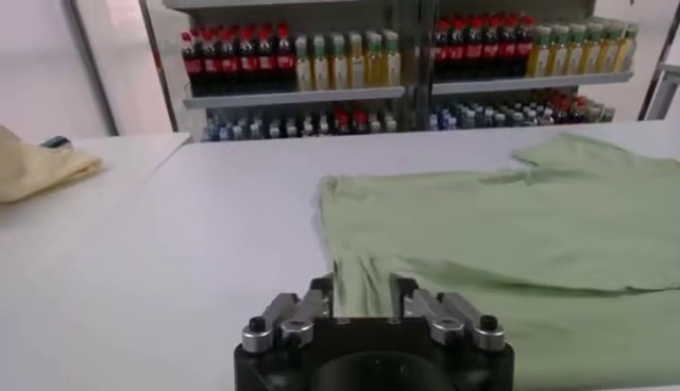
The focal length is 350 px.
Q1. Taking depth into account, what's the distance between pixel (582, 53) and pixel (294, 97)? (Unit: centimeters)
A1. 117.9 centimeters

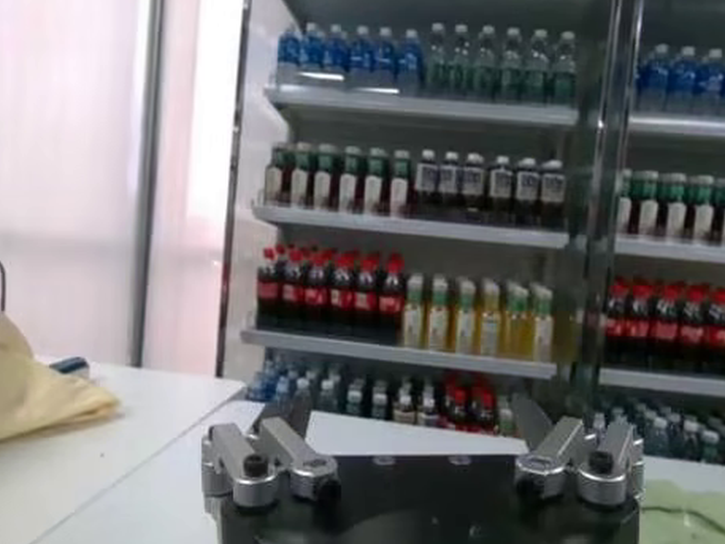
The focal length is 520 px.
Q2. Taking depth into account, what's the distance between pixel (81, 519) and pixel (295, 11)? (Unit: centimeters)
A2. 160.7 centimeters

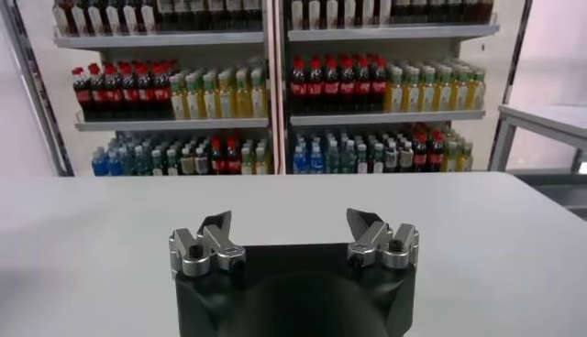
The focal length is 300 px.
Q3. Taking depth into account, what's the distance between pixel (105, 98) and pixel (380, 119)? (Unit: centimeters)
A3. 121.7 centimeters

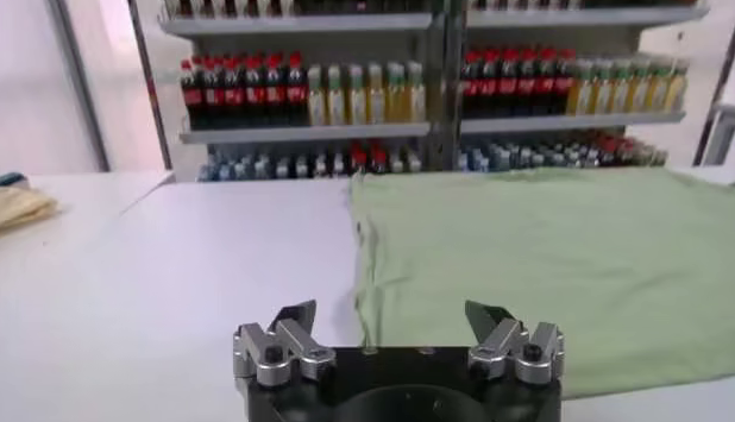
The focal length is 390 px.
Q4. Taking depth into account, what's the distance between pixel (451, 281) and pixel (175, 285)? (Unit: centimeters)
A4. 25.3 centimeters

